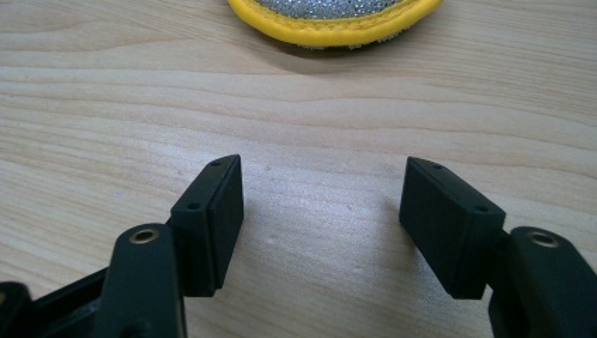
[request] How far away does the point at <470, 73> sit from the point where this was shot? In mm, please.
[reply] Approximately 143 mm.
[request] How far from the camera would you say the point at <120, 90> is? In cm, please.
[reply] 13.6 cm or so.
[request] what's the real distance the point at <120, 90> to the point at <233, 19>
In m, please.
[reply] My estimate is 0.068 m.
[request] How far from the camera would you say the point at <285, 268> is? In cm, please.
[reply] Maybe 10.1 cm.
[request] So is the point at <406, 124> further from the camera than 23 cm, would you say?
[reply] no
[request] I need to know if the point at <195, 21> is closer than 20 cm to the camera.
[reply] yes
